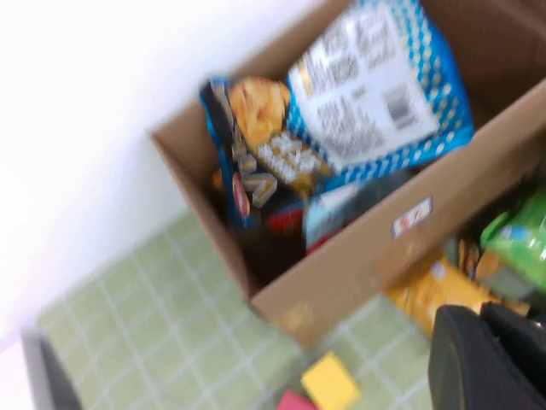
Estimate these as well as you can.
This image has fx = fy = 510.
From where this photo was taken, how far away is the spot at column 527, row 309?

Its depth is about 0.455m.

Determine whether the spot at column 148, row 251 or the spot at column 240, row 69 is closer to the camera.

Looks like the spot at column 240, row 69.

The spot at column 101, row 266 and the spot at column 522, row 60: which is further from the camera?

The more distant is the spot at column 101, row 266.

Give me the depth of the spot at column 494, row 266.

About 0.480m from the camera.

Would you say the spot at column 323, row 294 lies more than 0.2m from where the camera is? (yes/no)

yes

How far would I have to move to get from the spot at column 527, row 309 to the spot at column 101, row 266 in a straight line?

0.477m or so.

What's the length of the vector from the spot at column 148, row 251 to the spot at column 494, row 266?

My estimate is 0.402m.

